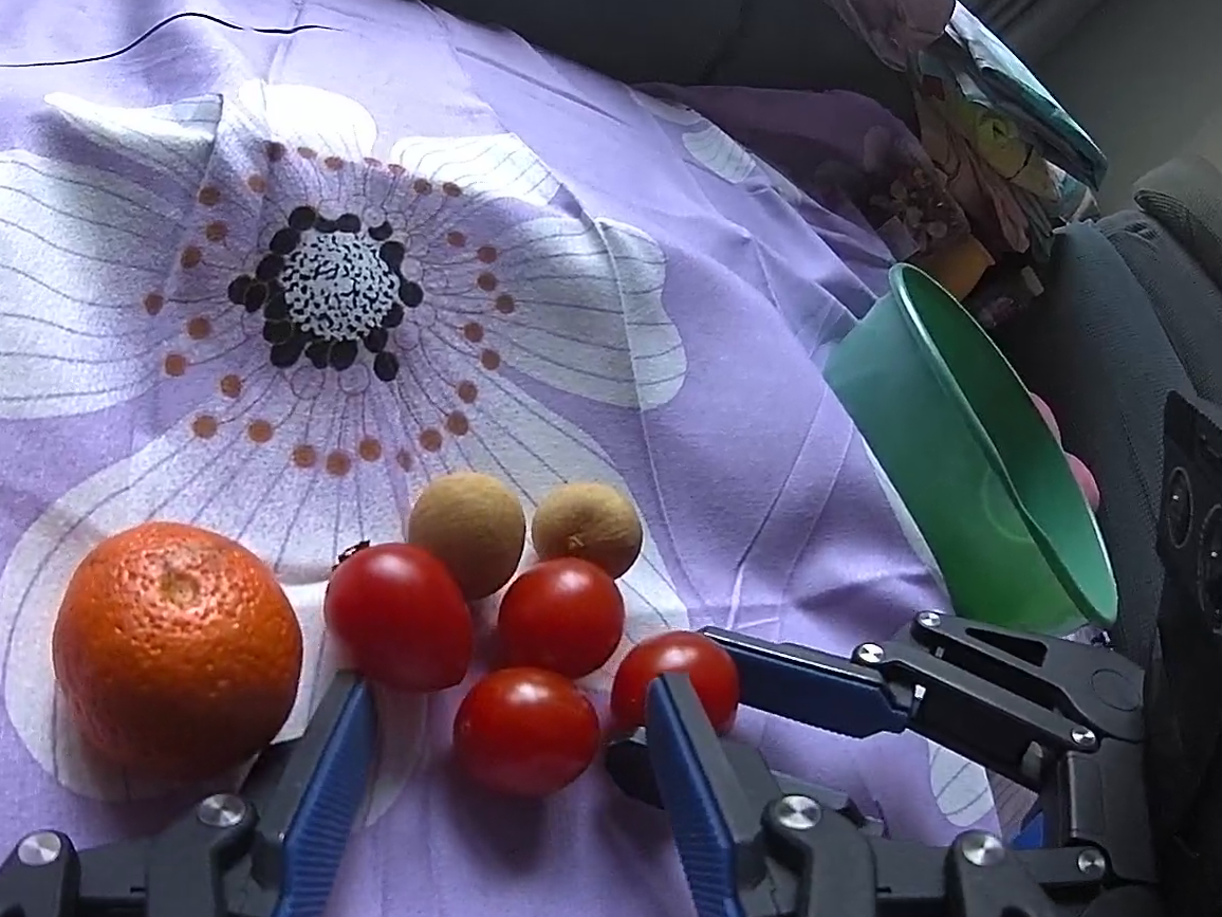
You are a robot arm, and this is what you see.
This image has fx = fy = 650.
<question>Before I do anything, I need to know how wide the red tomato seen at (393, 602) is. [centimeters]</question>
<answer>2.4 cm wide.</answer>
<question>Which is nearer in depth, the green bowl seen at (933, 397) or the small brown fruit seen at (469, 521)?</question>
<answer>The small brown fruit is closer to the camera.</answer>
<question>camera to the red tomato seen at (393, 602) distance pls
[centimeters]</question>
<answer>It's 11.5 cm away.</answer>
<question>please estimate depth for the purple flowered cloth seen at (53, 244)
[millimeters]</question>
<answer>I'd say 111 mm.</answer>
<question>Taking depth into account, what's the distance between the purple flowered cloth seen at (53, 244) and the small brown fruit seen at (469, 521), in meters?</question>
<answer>roughly 0.120 m</answer>
